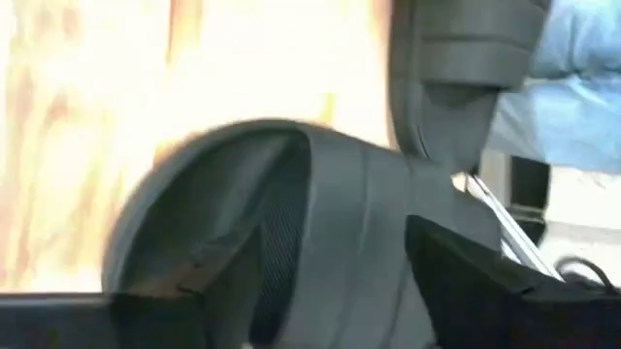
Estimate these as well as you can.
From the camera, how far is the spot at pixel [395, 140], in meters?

0.201

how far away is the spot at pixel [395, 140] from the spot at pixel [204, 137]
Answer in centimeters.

12.3

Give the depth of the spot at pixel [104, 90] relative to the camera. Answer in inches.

4.3

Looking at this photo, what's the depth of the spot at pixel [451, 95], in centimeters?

19.3

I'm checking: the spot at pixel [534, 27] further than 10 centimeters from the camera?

yes

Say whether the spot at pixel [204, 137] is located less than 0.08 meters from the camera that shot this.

no

